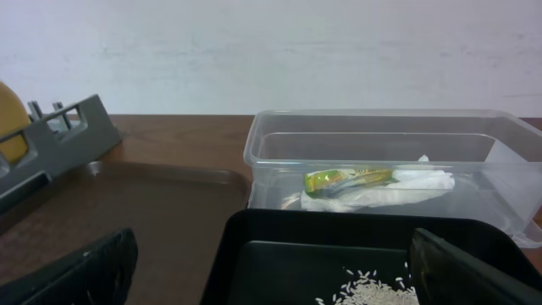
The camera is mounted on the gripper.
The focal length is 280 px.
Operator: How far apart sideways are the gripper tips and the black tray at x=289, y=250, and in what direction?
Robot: Centering the tool tip on the black tray at x=289, y=250 calls for a sideways translation of 2.1 centimetres to the right.
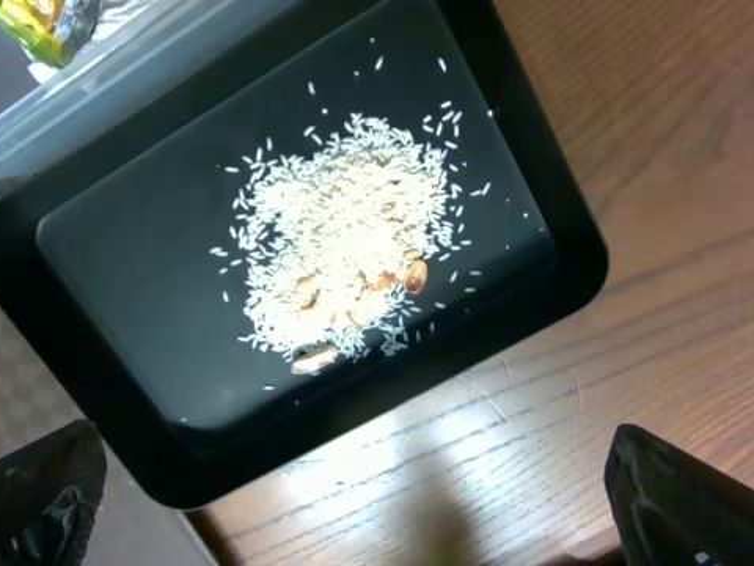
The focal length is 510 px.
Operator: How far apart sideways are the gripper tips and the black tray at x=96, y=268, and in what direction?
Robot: Centering the tool tip on the black tray at x=96, y=268 calls for a sideways translation of 14.2 centimetres to the left.
